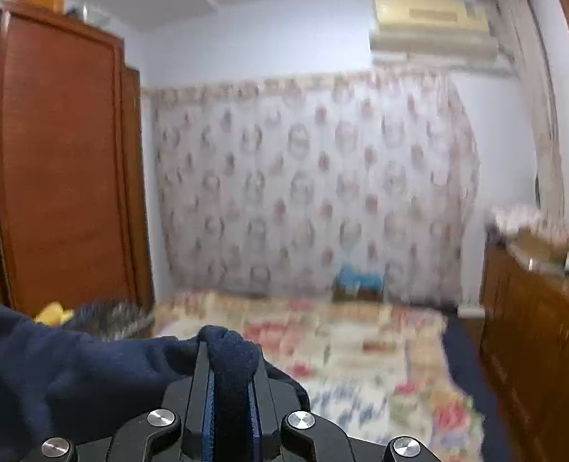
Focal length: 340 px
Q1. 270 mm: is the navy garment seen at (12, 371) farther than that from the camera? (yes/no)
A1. No

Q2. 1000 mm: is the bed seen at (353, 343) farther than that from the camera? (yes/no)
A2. Yes

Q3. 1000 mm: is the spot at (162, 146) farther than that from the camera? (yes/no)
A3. Yes

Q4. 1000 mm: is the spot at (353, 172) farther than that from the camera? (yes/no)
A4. Yes

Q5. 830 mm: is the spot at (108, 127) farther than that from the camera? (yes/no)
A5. Yes

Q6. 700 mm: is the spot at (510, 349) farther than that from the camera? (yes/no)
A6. Yes

